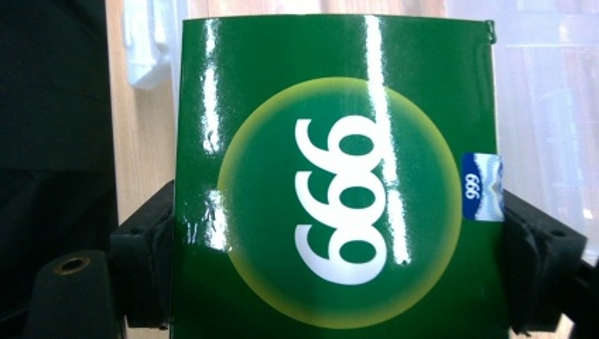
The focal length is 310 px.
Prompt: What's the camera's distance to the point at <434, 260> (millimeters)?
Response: 67

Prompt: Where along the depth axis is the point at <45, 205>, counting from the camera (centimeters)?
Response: 21.8

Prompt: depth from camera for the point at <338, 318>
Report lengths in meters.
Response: 0.064

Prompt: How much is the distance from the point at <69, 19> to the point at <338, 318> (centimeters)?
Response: 28.4

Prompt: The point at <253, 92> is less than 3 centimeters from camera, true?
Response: No

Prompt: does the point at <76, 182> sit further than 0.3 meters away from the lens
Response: No

